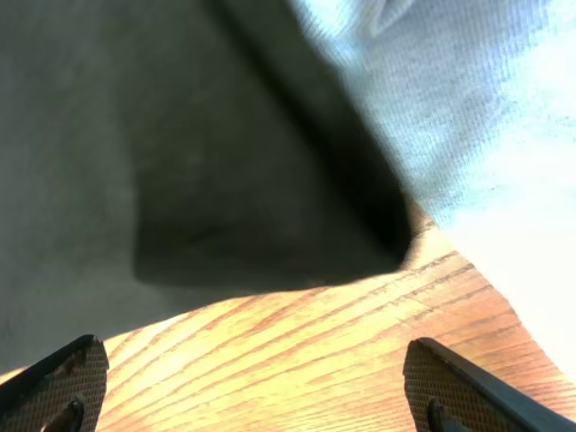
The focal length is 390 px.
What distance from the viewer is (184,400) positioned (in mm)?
198

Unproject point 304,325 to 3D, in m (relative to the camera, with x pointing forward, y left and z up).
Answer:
(0.142, -0.006, -0.040)

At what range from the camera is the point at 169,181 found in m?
0.105

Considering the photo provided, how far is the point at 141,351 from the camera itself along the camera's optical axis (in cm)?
17.3

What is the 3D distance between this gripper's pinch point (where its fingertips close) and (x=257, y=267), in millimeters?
34

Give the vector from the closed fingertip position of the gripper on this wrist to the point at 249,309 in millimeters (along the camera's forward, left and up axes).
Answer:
(46, 6, 1)

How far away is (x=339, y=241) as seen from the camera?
11.3 cm

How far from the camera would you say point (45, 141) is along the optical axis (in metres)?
0.103

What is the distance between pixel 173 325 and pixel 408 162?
114 mm

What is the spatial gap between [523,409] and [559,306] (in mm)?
65

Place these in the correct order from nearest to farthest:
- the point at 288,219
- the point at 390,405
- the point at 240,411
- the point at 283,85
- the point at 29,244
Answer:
the point at 283,85 → the point at 288,219 → the point at 29,244 → the point at 390,405 → the point at 240,411

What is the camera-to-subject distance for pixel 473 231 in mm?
100

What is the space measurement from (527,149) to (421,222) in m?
0.031

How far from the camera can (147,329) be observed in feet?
0.524

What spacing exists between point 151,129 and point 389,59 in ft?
0.190

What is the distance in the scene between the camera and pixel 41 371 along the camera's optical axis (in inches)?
2.67

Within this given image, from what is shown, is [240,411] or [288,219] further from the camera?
[240,411]

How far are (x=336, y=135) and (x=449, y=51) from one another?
2.8cm

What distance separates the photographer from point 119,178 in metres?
0.107

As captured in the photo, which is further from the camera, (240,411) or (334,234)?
(240,411)

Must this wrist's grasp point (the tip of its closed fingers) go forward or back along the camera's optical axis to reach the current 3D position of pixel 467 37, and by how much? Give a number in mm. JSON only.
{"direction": "back", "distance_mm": 22}

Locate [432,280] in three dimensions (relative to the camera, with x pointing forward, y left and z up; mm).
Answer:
(120, -43, -19)

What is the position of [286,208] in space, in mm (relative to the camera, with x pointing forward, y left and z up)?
(108, 1, 2)

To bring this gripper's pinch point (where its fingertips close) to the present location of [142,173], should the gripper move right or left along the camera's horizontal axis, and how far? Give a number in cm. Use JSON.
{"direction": "left", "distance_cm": 3.2}

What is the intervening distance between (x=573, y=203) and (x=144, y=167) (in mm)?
103

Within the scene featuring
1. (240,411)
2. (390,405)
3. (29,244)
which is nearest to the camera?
(29,244)

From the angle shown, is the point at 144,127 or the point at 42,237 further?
the point at 42,237
